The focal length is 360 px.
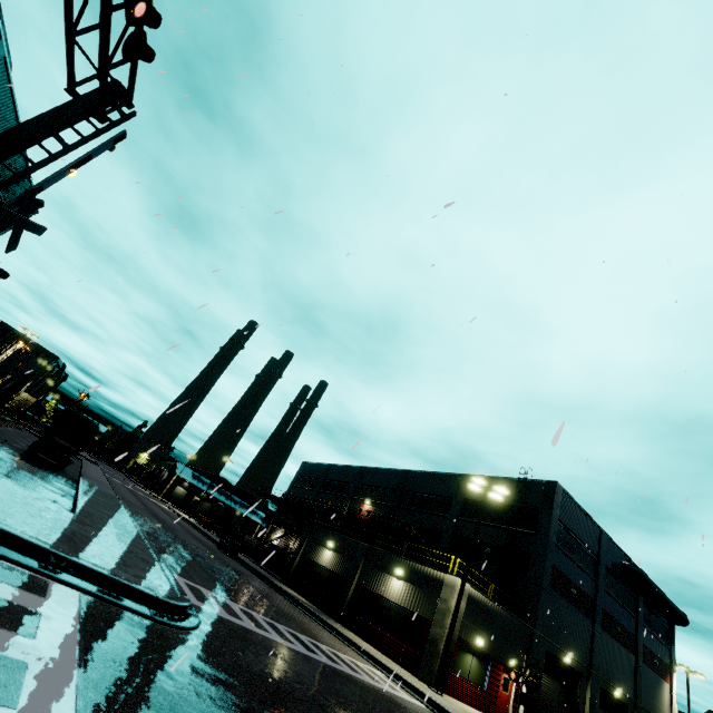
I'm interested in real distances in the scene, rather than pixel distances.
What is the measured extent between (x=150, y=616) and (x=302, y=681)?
3.93 metres

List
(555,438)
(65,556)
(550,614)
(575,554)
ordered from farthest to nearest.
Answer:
(575,554), (550,614), (65,556), (555,438)

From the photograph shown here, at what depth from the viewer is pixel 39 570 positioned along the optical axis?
589 cm

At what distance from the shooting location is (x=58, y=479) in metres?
20.3

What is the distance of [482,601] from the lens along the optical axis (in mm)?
20344

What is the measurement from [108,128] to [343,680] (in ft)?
54.9

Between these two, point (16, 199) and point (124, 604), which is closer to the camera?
point (124, 604)

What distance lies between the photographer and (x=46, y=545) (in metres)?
6.39

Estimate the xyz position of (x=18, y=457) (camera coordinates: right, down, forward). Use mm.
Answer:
(-18984, 5661, 20016)

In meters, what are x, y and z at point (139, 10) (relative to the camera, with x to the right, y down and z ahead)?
(-4.10, -6.54, 6.74)

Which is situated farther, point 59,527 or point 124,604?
point 59,527

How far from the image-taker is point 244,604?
43.6 feet

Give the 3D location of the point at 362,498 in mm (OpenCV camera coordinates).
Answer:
(732, 16958, 42562)

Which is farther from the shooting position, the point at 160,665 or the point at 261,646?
the point at 261,646

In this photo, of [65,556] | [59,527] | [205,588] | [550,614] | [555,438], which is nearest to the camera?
[555,438]

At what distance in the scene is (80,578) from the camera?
255 inches

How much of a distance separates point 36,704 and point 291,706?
4.74m

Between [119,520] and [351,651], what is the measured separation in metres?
11.9

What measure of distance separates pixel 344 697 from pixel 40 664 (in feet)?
25.2

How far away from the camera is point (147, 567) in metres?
9.09

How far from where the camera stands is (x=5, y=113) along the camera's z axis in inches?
830

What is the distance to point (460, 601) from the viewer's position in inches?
707

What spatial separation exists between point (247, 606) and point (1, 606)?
424 inches
